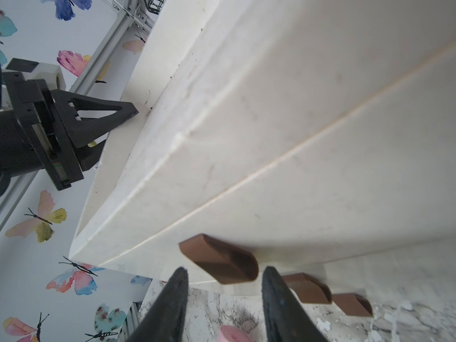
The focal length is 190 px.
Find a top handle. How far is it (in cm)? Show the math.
Position in the image: (219, 257)
Endpoints: (180, 242), (256, 277)
Size in the image = √((256 − 180)² + (277 − 242)²) = 84 px
Physical size ≈ 4.0 cm
Depth = focal length × physical size ÷ size in the image = 190 × 4.0 ÷ 84 = 9.0 cm
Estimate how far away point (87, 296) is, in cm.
53.6
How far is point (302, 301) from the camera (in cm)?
13.7
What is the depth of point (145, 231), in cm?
9.1
